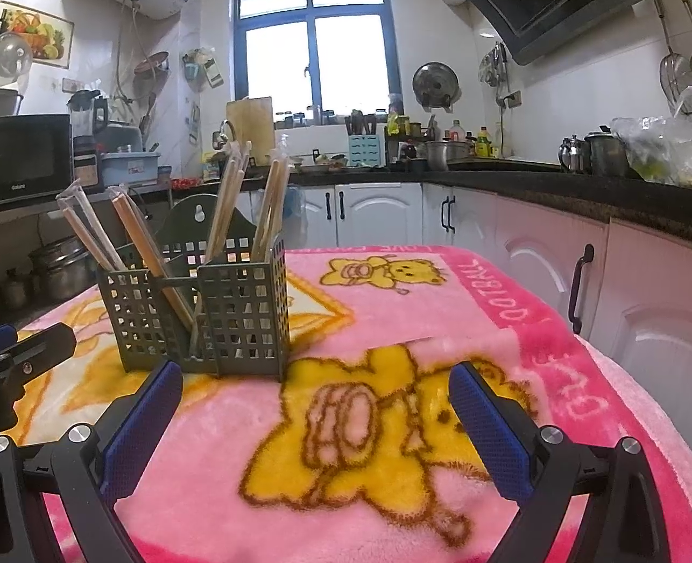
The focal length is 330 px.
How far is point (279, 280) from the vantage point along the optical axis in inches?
11.16

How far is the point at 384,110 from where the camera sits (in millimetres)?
1909

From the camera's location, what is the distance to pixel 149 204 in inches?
58.39

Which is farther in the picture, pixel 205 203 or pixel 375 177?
pixel 375 177

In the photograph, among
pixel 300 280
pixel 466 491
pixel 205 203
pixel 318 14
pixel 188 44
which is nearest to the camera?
pixel 466 491

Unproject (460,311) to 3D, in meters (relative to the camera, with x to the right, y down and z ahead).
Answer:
(0.145, 0.038, 0.402)

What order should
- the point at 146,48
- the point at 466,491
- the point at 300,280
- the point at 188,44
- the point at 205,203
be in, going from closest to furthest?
the point at 466,491
the point at 205,203
the point at 300,280
the point at 146,48
the point at 188,44

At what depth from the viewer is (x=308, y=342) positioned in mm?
341

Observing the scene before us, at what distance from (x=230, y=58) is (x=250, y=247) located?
86.63 inches

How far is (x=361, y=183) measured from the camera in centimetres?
147.5

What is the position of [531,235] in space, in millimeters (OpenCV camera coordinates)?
(343, -80, 535)

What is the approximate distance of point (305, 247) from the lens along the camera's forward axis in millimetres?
1576

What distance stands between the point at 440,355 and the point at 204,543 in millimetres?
238

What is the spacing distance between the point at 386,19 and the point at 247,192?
1.586 m

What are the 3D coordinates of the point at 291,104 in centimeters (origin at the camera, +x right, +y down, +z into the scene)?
(-34.3, -117.2, 195.4)

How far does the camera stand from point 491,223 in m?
0.729

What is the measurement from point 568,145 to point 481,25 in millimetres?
1395

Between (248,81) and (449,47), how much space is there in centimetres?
139.0

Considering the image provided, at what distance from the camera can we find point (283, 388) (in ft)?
0.877

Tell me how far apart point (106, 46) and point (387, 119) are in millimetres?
1749

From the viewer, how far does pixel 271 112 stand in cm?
187.2

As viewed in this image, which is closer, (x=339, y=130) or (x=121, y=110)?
(x=121, y=110)

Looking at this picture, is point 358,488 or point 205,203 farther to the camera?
point 205,203
